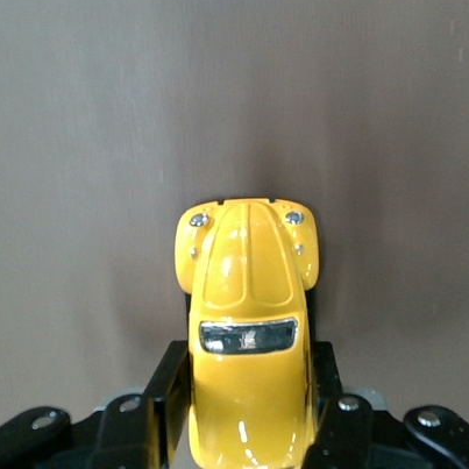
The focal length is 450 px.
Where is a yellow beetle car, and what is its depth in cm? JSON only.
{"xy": [247, 253], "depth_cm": 13.5}
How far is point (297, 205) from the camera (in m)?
0.152
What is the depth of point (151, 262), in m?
0.162
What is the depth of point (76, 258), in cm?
16.0
